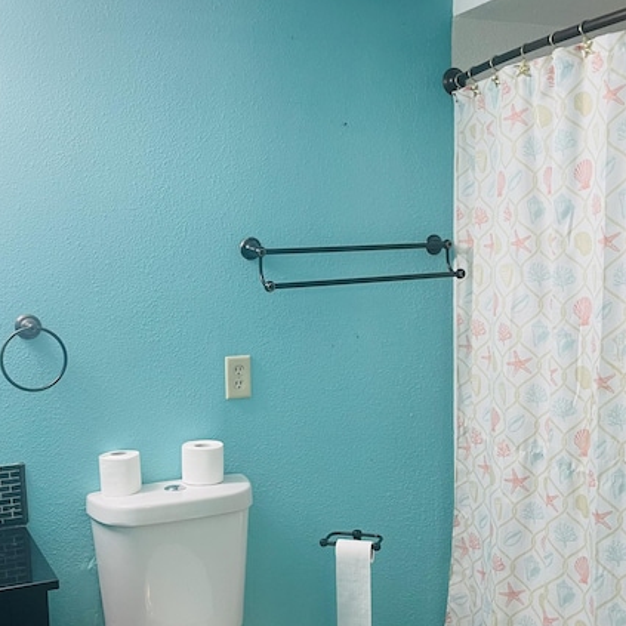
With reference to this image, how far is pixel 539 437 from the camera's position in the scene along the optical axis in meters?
2.43

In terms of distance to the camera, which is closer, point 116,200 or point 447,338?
point 116,200

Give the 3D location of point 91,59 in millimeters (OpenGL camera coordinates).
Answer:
(-551, 627, -2283)

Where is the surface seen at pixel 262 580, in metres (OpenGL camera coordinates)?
(-0.14, -0.76, -2.54)

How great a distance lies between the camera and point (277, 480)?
8.37 feet

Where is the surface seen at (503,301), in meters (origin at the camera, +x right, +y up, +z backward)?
(0.53, 0.03, -2.53)

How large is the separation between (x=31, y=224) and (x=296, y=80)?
2.70ft

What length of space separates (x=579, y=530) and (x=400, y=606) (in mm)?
696

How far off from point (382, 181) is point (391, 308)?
0.37 meters

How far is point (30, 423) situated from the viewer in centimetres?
225

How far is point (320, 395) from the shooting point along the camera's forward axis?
8.53ft

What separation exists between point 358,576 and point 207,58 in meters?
1.44

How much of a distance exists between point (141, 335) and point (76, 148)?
0.50 metres

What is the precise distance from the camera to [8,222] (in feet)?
7.28

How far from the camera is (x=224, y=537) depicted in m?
2.30

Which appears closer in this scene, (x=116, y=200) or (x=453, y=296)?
(x=116, y=200)

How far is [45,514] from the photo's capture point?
2277mm

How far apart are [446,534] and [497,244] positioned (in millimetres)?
918

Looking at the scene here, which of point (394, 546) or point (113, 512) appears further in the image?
point (394, 546)

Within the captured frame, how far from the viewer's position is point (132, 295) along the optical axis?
2355mm

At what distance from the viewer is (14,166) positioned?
2.22 meters
